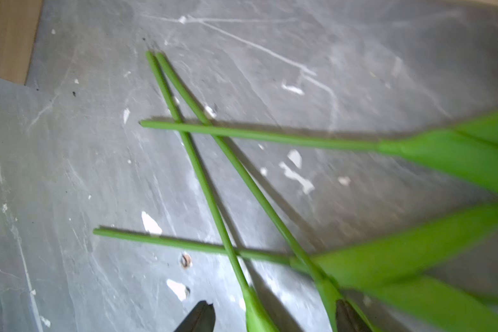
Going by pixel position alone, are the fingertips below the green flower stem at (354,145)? Yes.
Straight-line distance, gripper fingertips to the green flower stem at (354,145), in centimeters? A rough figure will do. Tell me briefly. About 9 cm from the green flower stem at (354,145).
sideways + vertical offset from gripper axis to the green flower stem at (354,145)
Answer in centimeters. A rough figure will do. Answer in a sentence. To line the gripper up with the green flower stem at (354,145) in its own frame, it should move 5 cm to the right and 5 cm up.
